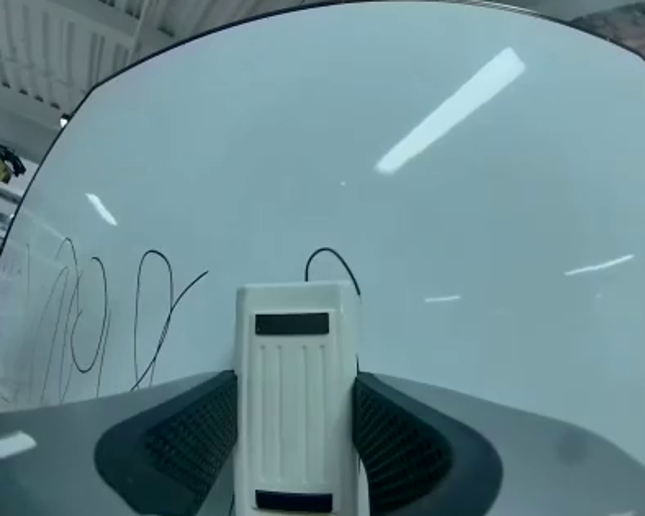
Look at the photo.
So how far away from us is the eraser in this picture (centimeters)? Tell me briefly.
The depth is 8.9 cm.
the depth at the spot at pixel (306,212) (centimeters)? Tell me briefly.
15.3 cm from the camera.
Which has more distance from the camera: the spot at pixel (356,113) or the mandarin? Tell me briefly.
I can't answer that: there isn't a mandarin in the photo.
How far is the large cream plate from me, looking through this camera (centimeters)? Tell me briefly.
I can't tell, because I don't see any large cream plate.
